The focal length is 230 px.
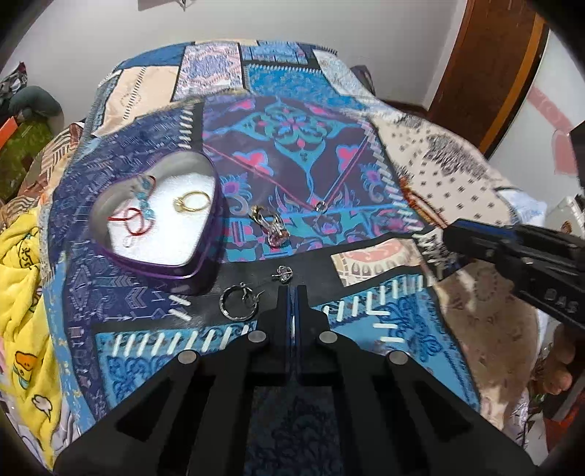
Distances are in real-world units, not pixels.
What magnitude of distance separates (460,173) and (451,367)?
0.197 metres

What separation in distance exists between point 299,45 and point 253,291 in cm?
76.5

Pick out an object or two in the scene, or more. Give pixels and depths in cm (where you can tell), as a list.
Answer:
- red cord (132, 224)
- gold ring (193, 202)
- silver hoop earring (238, 303)
- small silver stud earring (283, 273): 14.5 cm
- purple heart-shaped tin (161, 271): 9.9 cm
- stone-set ring (271, 224)

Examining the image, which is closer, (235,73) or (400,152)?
(400,152)

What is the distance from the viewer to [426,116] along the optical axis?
64.69 inches

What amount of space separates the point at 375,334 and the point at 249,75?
1.900ft

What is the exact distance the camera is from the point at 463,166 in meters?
0.195

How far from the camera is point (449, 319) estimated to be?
0.137 meters

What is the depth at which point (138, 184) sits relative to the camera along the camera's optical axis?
0.445 ft

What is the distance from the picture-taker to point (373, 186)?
21.0 centimetres

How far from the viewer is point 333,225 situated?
0.579 ft

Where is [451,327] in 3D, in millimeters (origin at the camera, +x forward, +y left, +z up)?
(132, -122, -71)

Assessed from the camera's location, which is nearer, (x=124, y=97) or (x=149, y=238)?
(x=149, y=238)

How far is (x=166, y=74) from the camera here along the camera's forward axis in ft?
1.288

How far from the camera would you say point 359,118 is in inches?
9.50

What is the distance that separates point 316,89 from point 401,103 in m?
1.691

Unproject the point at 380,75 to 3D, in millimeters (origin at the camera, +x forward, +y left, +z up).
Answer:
(1326, -671, 1246)

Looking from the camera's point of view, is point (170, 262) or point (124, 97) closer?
point (170, 262)
